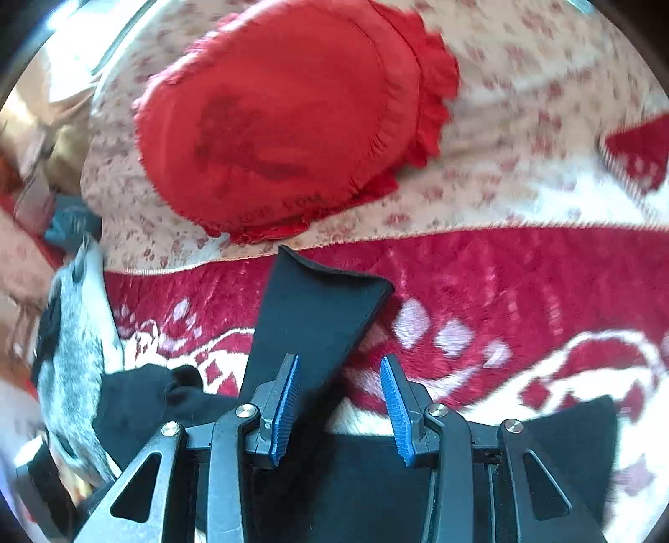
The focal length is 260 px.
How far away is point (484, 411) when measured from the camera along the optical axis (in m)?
0.113

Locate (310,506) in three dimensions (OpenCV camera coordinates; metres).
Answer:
(-0.014, 0.118, 0.109)

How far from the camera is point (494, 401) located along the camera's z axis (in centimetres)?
11.2

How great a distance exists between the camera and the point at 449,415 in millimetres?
74

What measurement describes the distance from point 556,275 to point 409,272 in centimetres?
10.7

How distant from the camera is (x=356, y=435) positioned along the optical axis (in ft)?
0.452

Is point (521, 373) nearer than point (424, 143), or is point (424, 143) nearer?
point (521, 373)

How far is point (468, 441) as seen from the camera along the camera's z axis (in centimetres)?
6.1

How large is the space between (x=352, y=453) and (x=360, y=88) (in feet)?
0.948

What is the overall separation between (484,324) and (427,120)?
0.225 metres

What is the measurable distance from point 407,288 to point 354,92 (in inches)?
7.37

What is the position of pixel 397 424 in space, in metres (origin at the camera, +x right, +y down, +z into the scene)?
(0.022, 0.047, 0.085)

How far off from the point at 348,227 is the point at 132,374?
0.326 metres

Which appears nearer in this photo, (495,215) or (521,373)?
(521,373)

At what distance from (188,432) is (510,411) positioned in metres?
0.150

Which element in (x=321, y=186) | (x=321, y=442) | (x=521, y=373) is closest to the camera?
(x=521, y=373)

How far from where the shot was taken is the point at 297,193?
0.268 m

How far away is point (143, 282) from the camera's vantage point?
39.5 cm

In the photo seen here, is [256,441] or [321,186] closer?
[256,441]

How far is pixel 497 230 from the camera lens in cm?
16.2

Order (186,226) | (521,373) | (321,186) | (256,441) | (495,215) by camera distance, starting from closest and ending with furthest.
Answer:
1. (256,441)
2. (521,373)
3. (495,215)
4. (321,186)
5. (186,226)

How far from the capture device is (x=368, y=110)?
7.83 inches

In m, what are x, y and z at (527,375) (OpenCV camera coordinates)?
(0.106, 0.044, 0.109)
